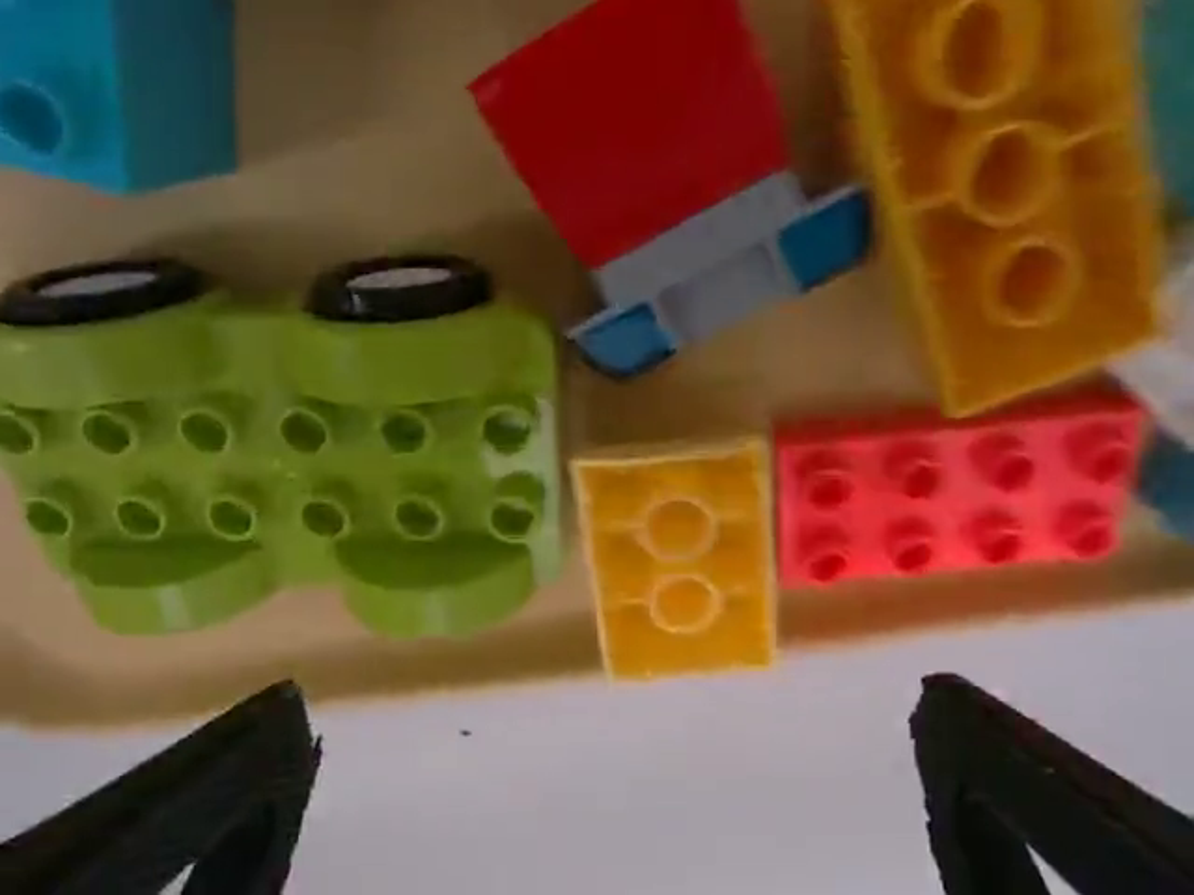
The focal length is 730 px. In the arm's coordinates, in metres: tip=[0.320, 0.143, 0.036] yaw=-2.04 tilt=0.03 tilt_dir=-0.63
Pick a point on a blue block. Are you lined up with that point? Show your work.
Blue block: pixel (131, 96)
Spot straight below the gripper: (615, 564)
Gap right in the image ~ -0.060 m
Gap up in the image ~ 0.075 m
Image right, in the arm's axes = (cos(yaw), sin(yaw)) = (cos(-2.04), sin(-2.04)) = (-0.452, -0.892)
Image up, in the arm's axes = (-sin(yaw), cos(yaw)) = (0.892, -0.452)
Move = gap right * image right + gap up * image up = -0.060 * (-0.452, -0.892) + 0.075 * (0.892, -0.452) = (0.094, 0.020) m
Goal = tip + move = (0.320, 0.143) + (0.094, 0.020) = (0.414, 0.163) m
Distance to move = sqrt(0.094**2 + 0.020**2) = 0.096 m
Lined up (within 0.02 m)? 0.096 >= 0.02, so no
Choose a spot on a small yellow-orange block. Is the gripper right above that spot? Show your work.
Small yellow-orange block: pixel (676, 562)
Spot straight below the gripper: (615, 564)
Gap right in the image ~ 0.010 m
Gap up in the image ~ 0.001 m
Image right, in the arm's axes = (cos(yaw), sin(yaw)) = (cos(-2.04), sin(-2.04)) = (-0.452, -0.892)
Image up, in the arm's axes = (-sin(yaw), cos(yaw)) = (0.892, -0.452)
Move = gap right * image right + gap up * image up = 0.010 * (-0.452, -0.892) + 0.001 * (0.892, -0.452) = (-0.004, -0.009) m
Goal = tip + move = (0.320, 0.143) + (-0.004, -0.009) = (0.316, 0.134) m
Distance to move = sqrt((-0.004)**2 + (-0.009)**2) = 0.010 m
Lined up (within 0.02 m)? 0.010 < 0.02, so yes
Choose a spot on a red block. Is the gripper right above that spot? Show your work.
Red block: pixel (956, 489)
Spot straight below the gripper: (615, 564)
Gap right in the image ~ 0.061 m
Gap up in the image ~ 0.010 m
Image right, in the arm's axes = (cos(yaw), sin(yaw)) = (cos(-2.04), sin(-2.04)) = (-0.452, -0.892)
Image up, in the arm's axes = (-sin(yaw), cos(yaw)) = (0.892, -0.452)
Move = gap right * image right + gap up * image up = 0.061 * (-0.452, -0.892) + 0.010 * (0.892, -0.452) = (-0.019, -0.059) m
Goal = tip + move = (0.320, 0.143) + (-0.019, -0.059) = (0.301, 0.084) m
Distance to move = sqrt((-0.019)**2 + (-0.059)**2) = 0.062 m
Lined up (within 0.02 m)? 0.062 >= 0.02, so no
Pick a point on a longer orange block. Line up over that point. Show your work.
Longer orange block: pixel (1008, 178)
Spot straight below the gripper: (615, 564)
Gap right in the image ~ 0.054 m
Gap up in the image ~ 0.063 m
Image right, in the arm's axes = (cos(yaw), sin(yaw)) = (cos(-2.04), sin(-2.04)) = (-0.452, -0.892)
Image up, in the arm's axes = (-sin(yaw), cos(yaw)) = (0.892, -0.452)
Move = gap right * image right + gap up * image up = 0.054 * (-0.452, -0.892) + 0.063 * (0.892, -0.452) = (0.032, -0.077) m
Goal = tip + move = (0.320, 0.143) + (0.032, -0.077) = (0.352, 0.066) m
Distance to move = sqrt(0.032**2 + (-0.077)**2) = 0.083 m
Lined up before moving (within 0.02 m)? 0.083 >= 0.02, so no
